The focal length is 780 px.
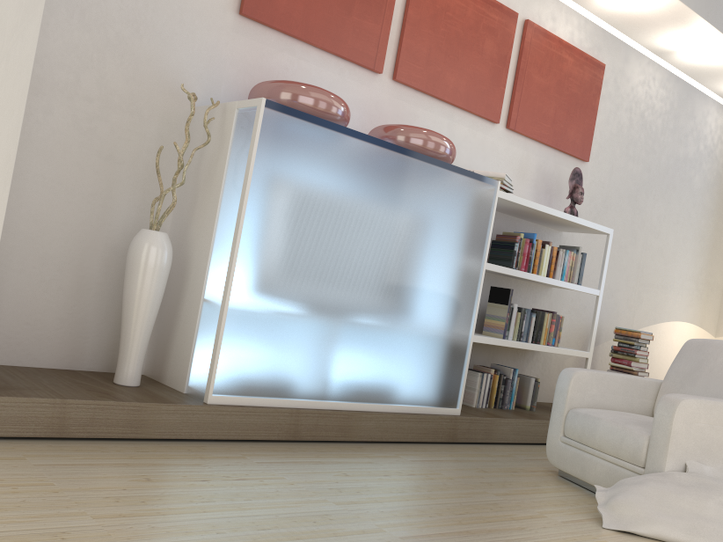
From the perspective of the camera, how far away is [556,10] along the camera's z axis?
5.81 metres

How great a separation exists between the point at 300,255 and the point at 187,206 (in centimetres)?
65

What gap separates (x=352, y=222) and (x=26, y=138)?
60.8 inches

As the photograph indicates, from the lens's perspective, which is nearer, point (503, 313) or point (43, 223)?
point (43, 223)

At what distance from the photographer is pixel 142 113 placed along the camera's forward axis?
3880 mm

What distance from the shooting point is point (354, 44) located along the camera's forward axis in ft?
15.2

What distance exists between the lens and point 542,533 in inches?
115

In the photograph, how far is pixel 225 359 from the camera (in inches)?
139

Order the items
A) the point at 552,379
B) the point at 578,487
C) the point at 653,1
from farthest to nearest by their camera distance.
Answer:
the point at 552,379, the point at 653,1, the point at 578,487

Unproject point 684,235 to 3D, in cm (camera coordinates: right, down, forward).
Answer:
(305, -34, 731)

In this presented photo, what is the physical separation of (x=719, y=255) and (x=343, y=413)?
538cm

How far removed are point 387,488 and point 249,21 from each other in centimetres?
255

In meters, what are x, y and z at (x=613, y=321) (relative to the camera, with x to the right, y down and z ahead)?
(2.17, 0.44, 6.68)

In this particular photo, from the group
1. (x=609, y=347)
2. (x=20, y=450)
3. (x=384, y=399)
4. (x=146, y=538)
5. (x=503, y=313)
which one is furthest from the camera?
(x=609, y=347)

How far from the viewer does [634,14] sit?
596 cm

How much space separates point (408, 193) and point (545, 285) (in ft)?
7.37

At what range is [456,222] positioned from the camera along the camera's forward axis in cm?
438

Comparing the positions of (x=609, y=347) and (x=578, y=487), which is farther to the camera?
(x=609, y=347)

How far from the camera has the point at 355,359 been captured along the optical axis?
4.01 meters

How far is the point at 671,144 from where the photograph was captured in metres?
7.01

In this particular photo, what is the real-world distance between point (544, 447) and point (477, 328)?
101 centimetres

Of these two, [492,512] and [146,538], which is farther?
[492,512]

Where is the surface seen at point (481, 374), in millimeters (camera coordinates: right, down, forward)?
(784, 674, 5068)
